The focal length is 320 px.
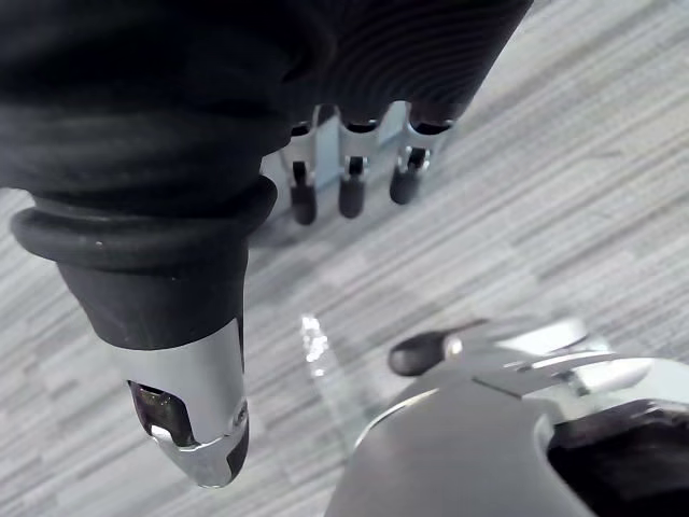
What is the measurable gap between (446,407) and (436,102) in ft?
0.475

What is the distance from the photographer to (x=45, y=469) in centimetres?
73.2

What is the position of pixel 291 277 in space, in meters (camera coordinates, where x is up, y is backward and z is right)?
(-0.011, -0.614, -0.084)

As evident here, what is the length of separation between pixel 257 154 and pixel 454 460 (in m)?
0.126

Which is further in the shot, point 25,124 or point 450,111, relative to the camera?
point 450,111

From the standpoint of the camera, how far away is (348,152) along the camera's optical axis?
0.169 m

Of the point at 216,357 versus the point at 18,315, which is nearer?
the point at 216,357

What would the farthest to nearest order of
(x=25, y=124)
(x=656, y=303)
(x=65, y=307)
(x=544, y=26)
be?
(x=65, y=307)
(x=544, y=26)
(x=656, y=303)
(x=25, y=124)

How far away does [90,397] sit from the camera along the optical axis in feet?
2.364

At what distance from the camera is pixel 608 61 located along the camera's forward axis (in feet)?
1.664

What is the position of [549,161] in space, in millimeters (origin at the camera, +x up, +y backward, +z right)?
(177, -513, 342)

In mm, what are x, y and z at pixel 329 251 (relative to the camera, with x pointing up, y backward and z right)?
(38, -598, -10)

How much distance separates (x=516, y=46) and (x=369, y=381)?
629mm

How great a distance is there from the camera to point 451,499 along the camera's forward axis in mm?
102

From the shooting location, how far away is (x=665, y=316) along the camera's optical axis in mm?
449

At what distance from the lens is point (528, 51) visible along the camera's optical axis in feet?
1.785

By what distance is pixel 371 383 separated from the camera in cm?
54.7

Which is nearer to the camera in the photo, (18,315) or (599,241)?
(599,241)

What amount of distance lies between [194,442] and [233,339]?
0.076 feet

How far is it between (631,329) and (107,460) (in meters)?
0.992

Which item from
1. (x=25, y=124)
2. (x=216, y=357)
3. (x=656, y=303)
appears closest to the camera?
(x=25, y=124)

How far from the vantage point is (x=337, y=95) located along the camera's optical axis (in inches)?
3.07

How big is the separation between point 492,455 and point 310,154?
15.0 cm
